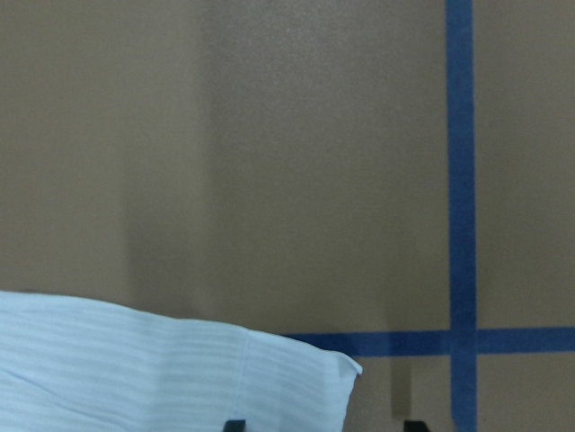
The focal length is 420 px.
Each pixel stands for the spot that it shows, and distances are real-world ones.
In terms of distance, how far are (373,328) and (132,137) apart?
120mm

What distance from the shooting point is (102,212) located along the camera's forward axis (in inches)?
6.46

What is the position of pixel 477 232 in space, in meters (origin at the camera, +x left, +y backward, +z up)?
(-0.072, -0.159, -0.007)

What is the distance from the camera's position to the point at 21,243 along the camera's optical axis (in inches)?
6.52

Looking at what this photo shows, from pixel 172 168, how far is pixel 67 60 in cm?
5.9

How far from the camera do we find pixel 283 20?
15.9 cm

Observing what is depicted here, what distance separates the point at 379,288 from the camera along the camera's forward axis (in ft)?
0.529

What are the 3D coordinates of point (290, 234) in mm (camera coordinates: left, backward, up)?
(-1, -162, -8)

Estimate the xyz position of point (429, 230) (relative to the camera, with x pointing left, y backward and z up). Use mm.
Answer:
(-54, -160, -6)

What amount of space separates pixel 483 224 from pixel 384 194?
0.129 feet

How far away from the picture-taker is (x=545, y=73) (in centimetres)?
15.6

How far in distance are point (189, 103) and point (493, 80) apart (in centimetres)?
11.6

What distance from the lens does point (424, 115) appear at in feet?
0.519

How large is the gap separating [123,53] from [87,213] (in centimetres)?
6.4

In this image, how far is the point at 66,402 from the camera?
165 millimetres

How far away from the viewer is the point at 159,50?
6.33 inches

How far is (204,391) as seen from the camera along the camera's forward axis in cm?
16.0

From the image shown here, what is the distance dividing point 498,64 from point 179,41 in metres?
0.122
